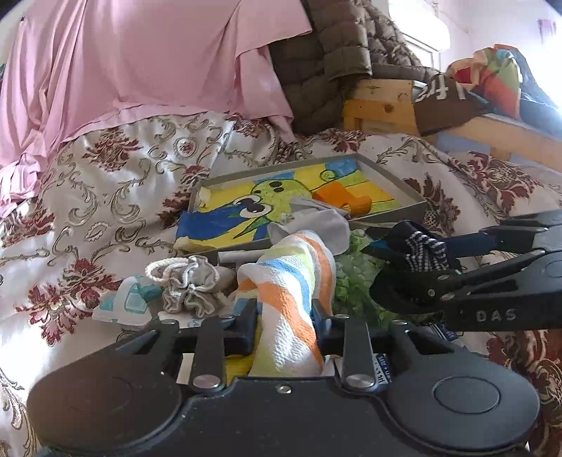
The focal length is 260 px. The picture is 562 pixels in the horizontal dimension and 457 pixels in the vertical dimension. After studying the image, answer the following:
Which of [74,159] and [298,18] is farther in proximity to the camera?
[298,18]

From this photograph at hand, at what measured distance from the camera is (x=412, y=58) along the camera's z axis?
689mm

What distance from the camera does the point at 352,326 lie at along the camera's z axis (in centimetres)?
9.3

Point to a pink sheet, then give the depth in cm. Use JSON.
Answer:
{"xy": [141, 67], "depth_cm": 68.6}

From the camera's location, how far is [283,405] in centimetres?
5.3

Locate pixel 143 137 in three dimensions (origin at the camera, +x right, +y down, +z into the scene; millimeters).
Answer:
(-354, -263, 553)

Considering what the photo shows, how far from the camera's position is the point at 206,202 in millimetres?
486

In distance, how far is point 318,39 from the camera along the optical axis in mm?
623

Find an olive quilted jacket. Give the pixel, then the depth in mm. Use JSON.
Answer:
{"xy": [334, 67], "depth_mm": 597}

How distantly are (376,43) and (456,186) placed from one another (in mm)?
670

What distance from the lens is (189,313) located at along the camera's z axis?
180 millimetres

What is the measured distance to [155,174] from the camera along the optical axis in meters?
0.495

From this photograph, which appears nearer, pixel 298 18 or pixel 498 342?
pixel 498 342

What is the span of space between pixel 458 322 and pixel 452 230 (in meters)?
0.262

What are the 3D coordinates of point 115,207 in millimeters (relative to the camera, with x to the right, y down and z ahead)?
(-318, -66, 419)

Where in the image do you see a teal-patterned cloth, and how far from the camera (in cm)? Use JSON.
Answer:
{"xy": [128, 302], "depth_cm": 19.6}

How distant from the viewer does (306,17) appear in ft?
1.915

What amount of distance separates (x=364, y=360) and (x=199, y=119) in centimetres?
71.5

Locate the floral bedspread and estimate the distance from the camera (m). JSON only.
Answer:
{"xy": [105, 197], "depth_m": 0.425}

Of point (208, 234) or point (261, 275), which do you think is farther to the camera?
point (208, 234)

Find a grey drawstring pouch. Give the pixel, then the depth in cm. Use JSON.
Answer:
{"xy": [191, 283], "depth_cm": 18.0}

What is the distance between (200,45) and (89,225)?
83.2 cm

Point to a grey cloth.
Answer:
[316, 225]
